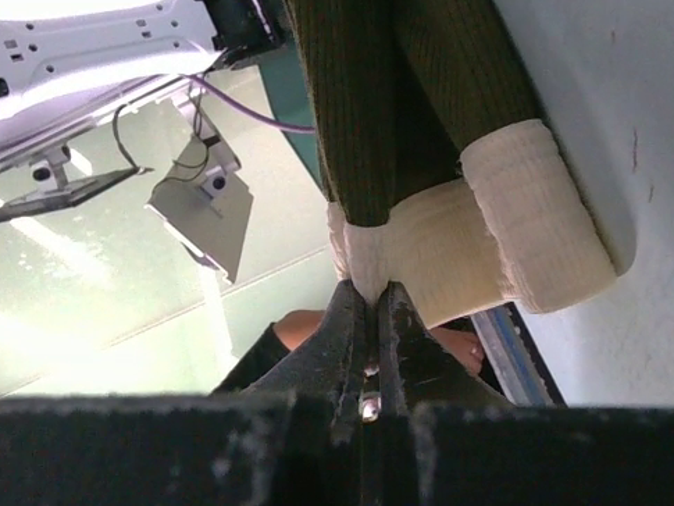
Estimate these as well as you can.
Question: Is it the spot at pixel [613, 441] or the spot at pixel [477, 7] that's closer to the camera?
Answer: the spot at pixel [613, 441]

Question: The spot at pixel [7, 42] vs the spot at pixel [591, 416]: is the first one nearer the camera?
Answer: no

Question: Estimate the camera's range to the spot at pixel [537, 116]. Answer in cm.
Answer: 12.0 cm

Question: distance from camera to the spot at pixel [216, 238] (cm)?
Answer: 109.4 cm

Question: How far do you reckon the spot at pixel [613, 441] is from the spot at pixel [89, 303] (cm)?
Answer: 182.5 cm

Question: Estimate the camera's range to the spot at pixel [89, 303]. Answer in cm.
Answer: 171.3 cm

